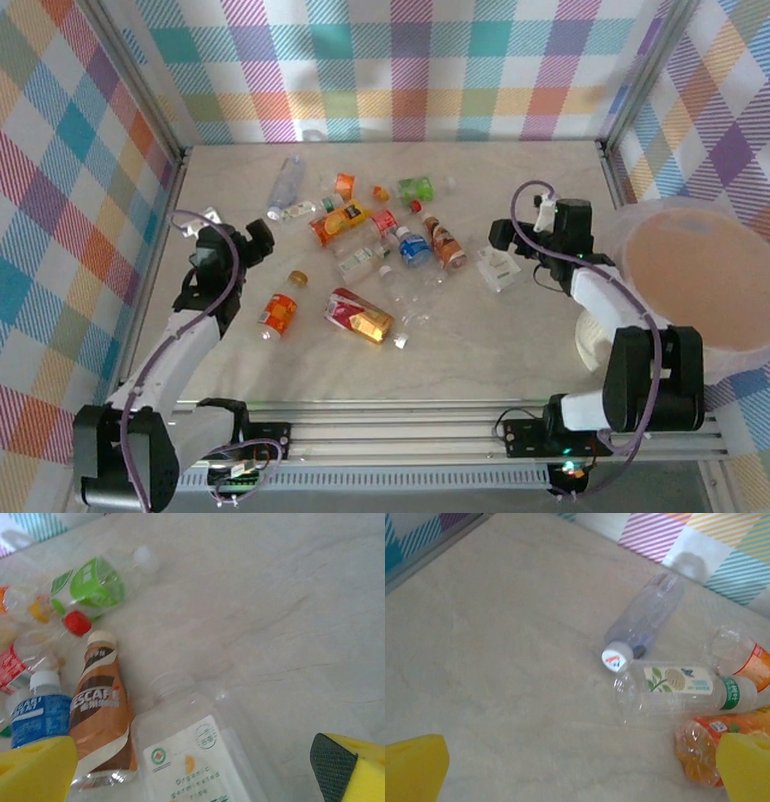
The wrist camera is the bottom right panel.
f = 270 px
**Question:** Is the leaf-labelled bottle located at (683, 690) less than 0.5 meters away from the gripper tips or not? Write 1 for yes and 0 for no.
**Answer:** 1

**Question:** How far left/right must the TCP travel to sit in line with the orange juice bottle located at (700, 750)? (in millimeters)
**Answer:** Right: 113 millimeters

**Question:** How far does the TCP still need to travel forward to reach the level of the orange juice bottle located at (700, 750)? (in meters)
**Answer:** About 0.114 meters

